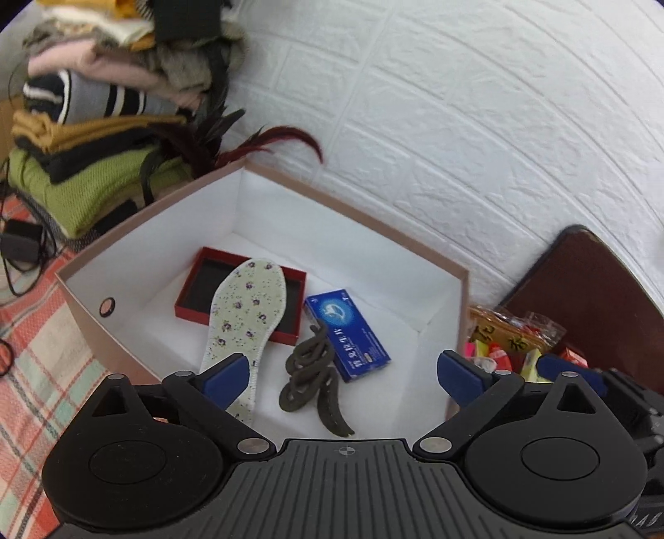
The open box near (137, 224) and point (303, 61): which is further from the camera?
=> point (303, 61)
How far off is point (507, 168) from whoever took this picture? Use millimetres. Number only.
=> 317
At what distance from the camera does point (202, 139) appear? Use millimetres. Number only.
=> 299
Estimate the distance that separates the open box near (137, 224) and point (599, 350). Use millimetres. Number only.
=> 650
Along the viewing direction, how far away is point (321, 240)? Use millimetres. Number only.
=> 373
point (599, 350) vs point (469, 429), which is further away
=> point (599, 350)
